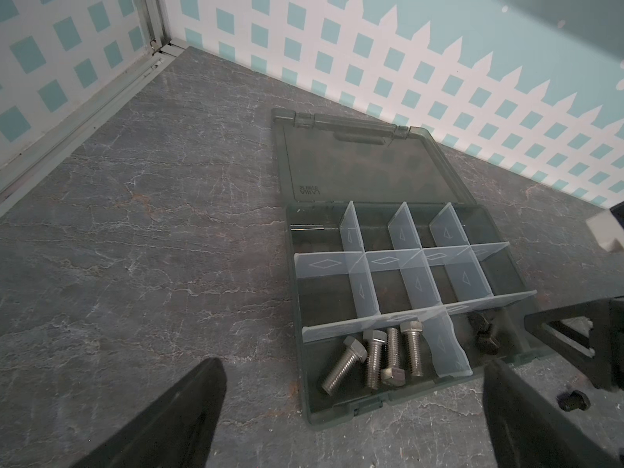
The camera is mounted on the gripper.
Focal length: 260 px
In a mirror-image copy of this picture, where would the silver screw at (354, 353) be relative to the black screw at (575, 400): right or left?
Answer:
right
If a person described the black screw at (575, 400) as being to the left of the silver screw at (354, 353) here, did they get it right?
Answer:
no
